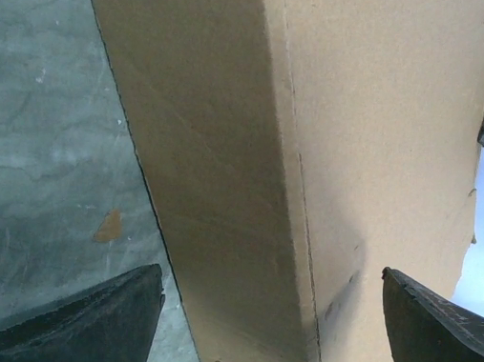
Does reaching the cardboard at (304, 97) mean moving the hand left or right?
Right

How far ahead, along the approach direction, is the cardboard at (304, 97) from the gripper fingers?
0.007 m

